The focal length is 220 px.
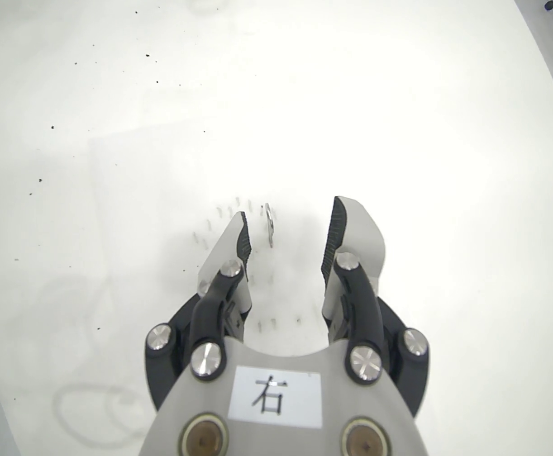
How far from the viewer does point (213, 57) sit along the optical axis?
0.156 metres

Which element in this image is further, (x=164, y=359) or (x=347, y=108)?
(x=347, y=108)

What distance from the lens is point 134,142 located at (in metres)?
0.149

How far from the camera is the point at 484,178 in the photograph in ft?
0.544

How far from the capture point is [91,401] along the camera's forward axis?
0.458ft

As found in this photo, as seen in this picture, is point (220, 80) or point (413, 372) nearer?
point (413, 372)

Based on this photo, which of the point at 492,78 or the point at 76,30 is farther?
the point at 492,78

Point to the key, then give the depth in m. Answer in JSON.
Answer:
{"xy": [271, 225], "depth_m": 0.150}

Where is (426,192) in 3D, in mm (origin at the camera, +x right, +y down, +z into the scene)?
(116, -27, 161)

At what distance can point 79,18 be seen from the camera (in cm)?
15.1

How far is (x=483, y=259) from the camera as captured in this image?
16.2 cm

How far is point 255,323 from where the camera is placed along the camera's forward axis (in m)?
0.148

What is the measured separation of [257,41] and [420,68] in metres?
0.138

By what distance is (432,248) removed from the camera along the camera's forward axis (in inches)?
6.27

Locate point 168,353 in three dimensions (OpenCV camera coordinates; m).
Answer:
(-0.033, 0.039, 0.068)

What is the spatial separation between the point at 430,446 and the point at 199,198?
0.246 m

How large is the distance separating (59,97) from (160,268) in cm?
15.4

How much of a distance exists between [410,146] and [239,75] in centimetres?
14.3
